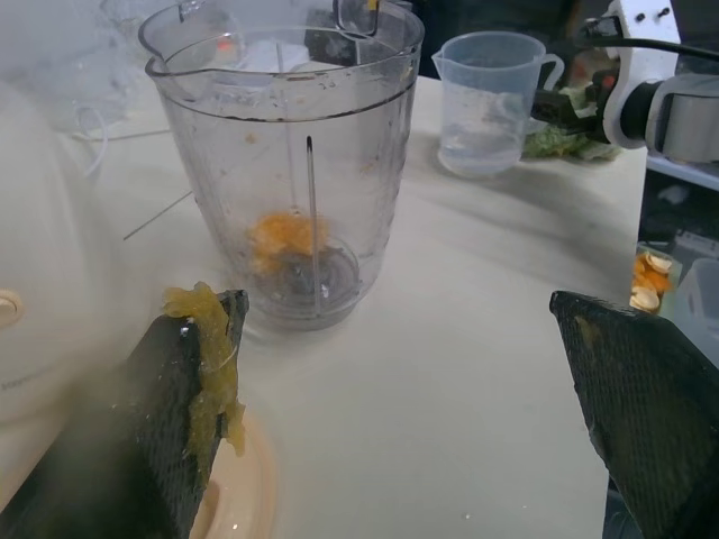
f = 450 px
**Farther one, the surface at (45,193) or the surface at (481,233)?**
the surface at (481,233)

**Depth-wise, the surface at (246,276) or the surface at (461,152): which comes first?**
the surface at (246,276)

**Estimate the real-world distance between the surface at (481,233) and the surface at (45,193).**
roughly 0.303 m

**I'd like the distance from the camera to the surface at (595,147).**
roughly 0.443 m

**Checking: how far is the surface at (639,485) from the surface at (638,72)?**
roughly 0.357 m

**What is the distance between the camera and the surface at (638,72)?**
roughly 0.328 m

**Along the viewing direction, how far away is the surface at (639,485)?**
roughly 0.069 m

